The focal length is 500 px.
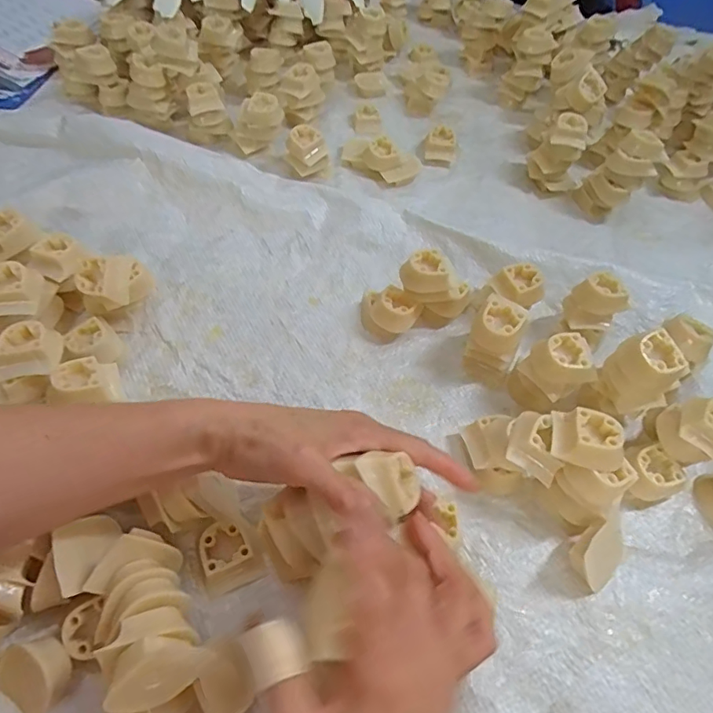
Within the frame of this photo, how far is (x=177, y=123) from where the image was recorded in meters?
0.58

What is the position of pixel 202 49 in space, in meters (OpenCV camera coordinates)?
(-0.186, -0.371, 0.602)

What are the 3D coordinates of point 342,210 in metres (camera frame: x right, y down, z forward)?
(-0.014, -0.148, 0.505)

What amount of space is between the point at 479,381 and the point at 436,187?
251mm

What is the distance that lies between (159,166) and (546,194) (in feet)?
1.37

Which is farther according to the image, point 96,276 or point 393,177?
point 393,177

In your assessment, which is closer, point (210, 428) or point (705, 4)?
point (210, 428)

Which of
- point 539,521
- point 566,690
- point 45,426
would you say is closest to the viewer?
point 45,426

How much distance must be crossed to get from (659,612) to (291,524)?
0.25 metres

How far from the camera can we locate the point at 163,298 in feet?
1.45

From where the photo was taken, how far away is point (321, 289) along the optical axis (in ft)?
1.52

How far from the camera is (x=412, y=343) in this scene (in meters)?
0.44

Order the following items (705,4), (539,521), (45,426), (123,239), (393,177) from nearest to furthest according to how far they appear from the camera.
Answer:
(45,426)
(539,521)
(123,239)
(393,177)
(705,4)

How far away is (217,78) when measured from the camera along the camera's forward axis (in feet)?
1.86

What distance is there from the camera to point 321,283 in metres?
0.47

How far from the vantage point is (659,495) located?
364mm

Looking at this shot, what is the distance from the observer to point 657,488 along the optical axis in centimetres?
35.7

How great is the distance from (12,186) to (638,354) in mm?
567

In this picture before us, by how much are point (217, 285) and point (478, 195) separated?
0.30 m

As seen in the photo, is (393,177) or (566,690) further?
(393,177)

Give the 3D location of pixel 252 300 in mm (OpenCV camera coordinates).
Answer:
(-94, -51, 452)

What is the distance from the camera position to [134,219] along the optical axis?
485mm

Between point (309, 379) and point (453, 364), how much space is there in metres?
0.12
